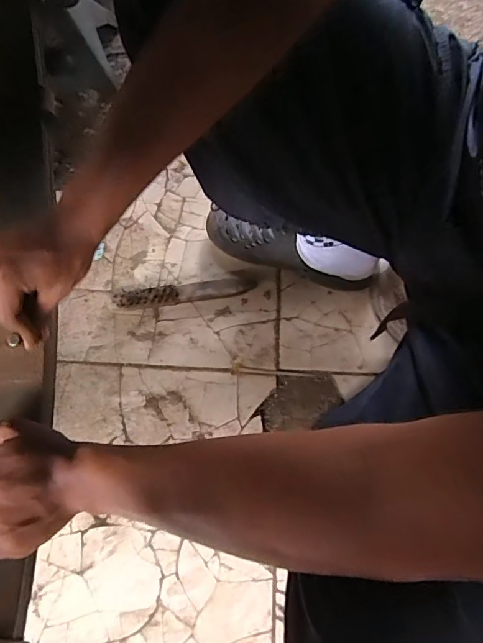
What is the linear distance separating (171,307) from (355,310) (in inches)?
11.01

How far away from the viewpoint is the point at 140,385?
0.669m

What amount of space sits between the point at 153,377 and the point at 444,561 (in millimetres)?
501

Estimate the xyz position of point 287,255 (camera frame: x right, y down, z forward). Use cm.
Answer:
(5.8, -9.6, 65.2)

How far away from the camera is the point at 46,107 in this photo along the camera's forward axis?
0.449 meters

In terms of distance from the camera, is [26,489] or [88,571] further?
[88,571]

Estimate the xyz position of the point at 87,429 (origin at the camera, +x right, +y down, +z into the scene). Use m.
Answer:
(-0.238, 0.163, 0.649)

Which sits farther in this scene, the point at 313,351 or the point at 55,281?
the point at 313,351

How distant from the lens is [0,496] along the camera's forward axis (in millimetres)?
340

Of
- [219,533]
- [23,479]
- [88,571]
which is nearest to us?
[219,533]

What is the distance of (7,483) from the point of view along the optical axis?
344 mm

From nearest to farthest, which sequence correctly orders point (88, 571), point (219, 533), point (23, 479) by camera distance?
point (219, 533)
point (23, 479)
point (88, 571)

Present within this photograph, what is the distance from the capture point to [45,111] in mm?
449

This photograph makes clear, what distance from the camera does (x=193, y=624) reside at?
23.99 inches

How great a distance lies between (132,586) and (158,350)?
333 millimetres

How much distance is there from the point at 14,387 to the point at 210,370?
1.038 feet

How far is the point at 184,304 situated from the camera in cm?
69.3

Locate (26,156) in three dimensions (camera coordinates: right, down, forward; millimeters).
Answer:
(-236, -179, 449)

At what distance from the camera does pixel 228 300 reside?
0.693m

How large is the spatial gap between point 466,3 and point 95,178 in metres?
0.754

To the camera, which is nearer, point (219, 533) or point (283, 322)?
point (219, 533)

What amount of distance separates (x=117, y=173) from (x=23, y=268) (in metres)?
0.113

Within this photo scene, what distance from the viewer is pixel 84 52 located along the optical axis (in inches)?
27.76
